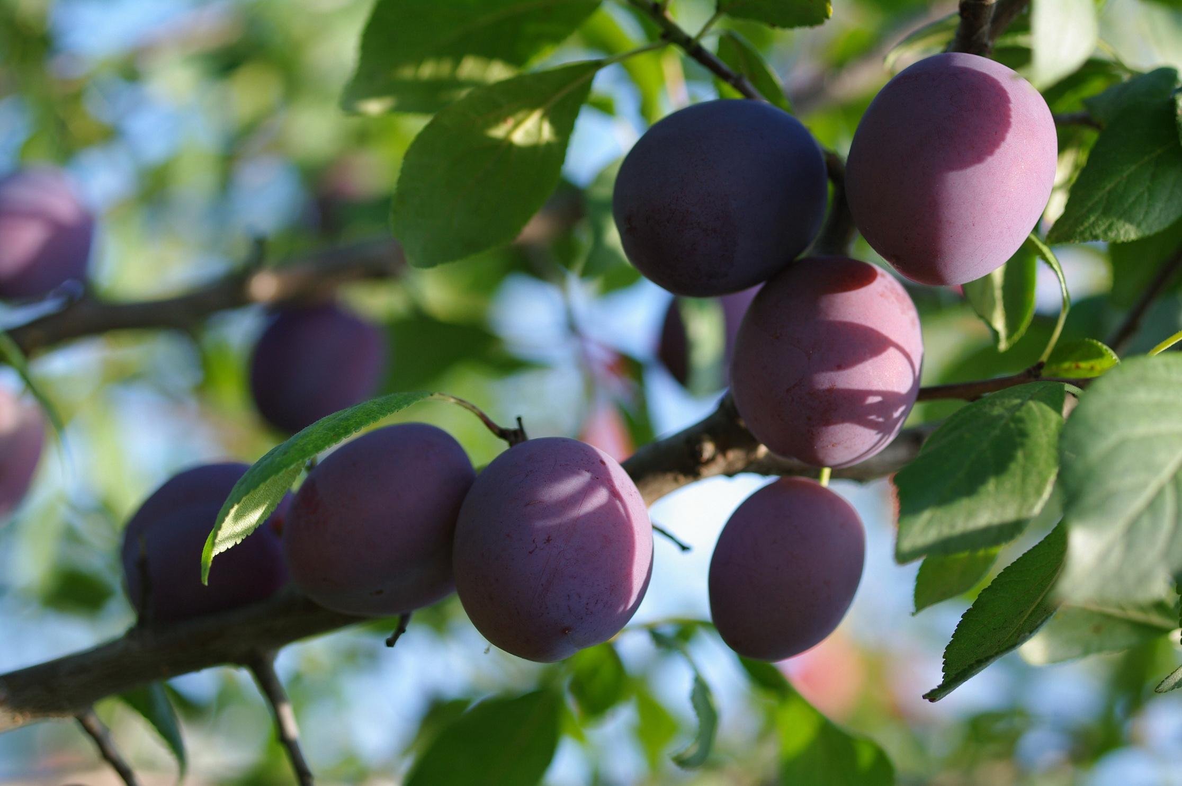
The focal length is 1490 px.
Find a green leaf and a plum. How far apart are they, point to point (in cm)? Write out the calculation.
Green leaf: at (288, 468), depth ≈ 29.4 cm
Plum: at (951, 168), depth ≈ 30.4 cm
Gap across the image ≈ 14.6 cm
Depth gap = 30.4 − 29.4 = 1.0 cm
Straight-line distance = √(gap across the image² + depth gap²) = √(14.6² + 1.0²) = 14.6 cm
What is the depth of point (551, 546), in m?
0.313
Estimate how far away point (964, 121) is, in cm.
30.5
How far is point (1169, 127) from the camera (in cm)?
33.8
